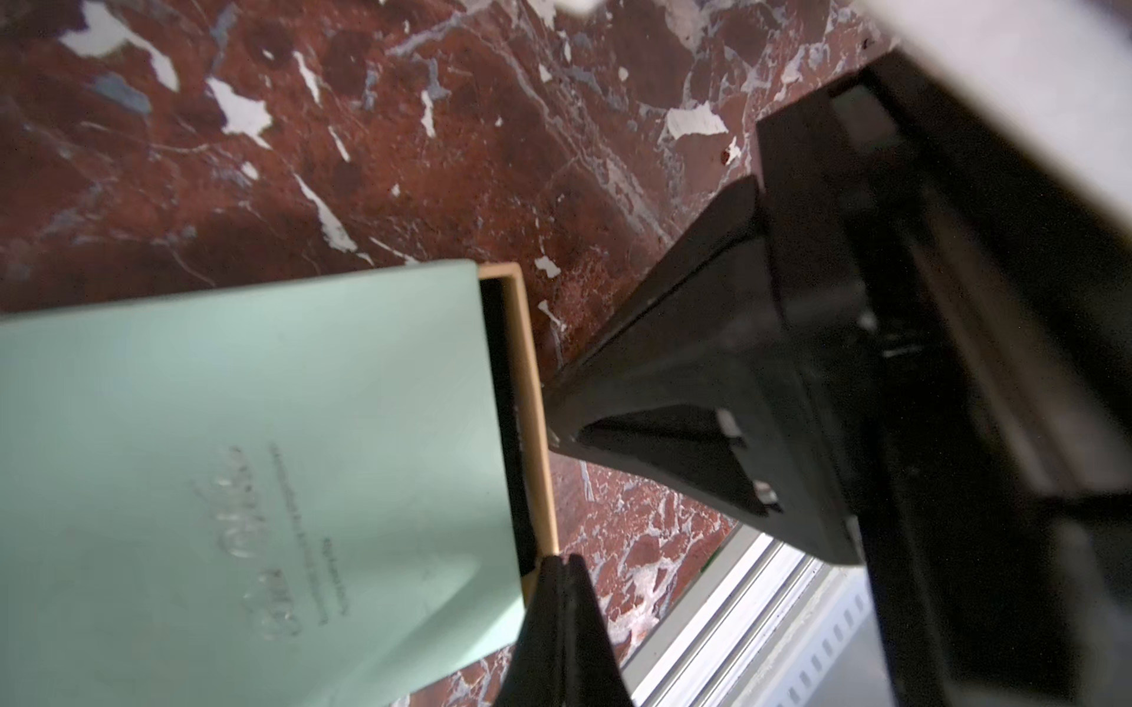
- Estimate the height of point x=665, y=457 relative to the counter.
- 4.5 centimetres
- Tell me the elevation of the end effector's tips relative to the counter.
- 4.4 centimetres
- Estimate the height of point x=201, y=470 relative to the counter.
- 3.6 centimetres
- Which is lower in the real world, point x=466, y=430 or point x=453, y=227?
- point x=453, y=227
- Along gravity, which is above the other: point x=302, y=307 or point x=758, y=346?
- point x=758, y=346
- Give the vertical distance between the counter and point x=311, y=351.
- 3.7 centimetres
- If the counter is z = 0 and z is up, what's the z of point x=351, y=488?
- 3.6 centimetres
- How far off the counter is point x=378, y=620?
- 3.6 centimetres
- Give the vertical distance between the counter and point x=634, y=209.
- 0.0 centimetres
